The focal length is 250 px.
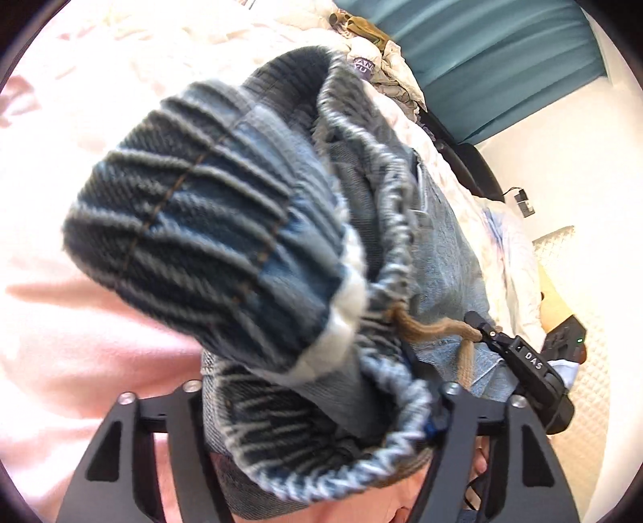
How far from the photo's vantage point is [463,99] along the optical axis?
3.701 ft

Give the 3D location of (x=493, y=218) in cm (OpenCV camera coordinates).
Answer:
(70.1, -23.1, 80.4)

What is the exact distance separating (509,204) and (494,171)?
0.297 meters

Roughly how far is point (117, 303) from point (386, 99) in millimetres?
583

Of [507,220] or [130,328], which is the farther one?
[507,220]

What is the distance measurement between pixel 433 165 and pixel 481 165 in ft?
4.195

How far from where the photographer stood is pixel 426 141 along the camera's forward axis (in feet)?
1.656

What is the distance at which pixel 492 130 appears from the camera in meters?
1.275

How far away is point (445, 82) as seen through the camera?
103.6cm

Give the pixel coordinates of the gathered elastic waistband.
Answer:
[192, 241]

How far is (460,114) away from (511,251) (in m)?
1.202

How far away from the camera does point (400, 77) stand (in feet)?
2.422

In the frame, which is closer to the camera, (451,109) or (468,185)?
(468,185)

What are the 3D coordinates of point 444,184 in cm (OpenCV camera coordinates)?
(29.6, -21.6, 50.9)

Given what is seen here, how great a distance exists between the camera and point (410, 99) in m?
0.849

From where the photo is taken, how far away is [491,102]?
3.533ft

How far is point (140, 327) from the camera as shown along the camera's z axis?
0.310 ft

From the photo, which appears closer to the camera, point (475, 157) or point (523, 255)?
point (523, 255)
